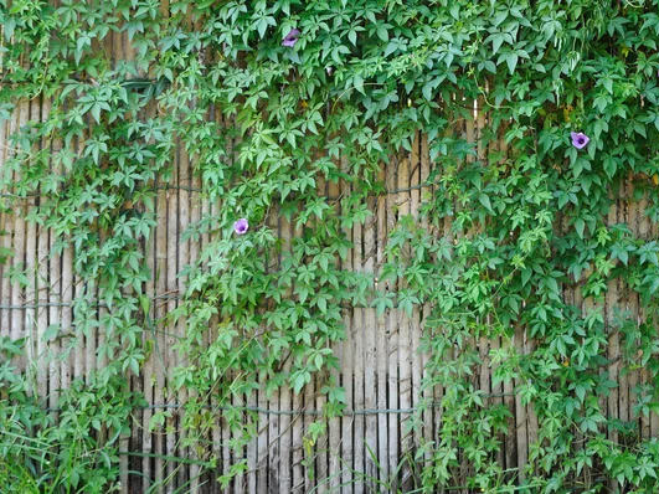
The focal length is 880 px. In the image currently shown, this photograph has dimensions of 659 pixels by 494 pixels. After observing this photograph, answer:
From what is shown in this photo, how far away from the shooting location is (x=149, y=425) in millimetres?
4028

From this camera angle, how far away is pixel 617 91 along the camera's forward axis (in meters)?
3.83

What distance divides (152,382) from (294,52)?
1.64 metres

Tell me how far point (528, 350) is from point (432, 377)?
0.48 meters

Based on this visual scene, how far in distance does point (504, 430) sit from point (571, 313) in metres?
0.62

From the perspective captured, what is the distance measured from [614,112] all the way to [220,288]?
75.6 inches

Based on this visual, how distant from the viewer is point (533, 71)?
393cm

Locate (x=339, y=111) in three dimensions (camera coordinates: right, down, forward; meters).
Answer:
(0.05, -0.62, 4.00)

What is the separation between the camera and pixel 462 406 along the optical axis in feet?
13.0

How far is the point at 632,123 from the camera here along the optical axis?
154 inches

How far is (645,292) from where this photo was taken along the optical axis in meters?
3.98

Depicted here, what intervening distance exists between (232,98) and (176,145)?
1.21 feet

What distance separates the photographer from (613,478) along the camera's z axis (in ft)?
13.1

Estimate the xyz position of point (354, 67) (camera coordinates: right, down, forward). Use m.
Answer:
(0.11, -0.80, 3.88)

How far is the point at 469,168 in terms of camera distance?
4006mm

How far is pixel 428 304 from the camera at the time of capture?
13.4ft

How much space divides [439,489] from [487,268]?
41.2 inches

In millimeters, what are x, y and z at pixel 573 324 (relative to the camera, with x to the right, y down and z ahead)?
(1111, 352, 3962)
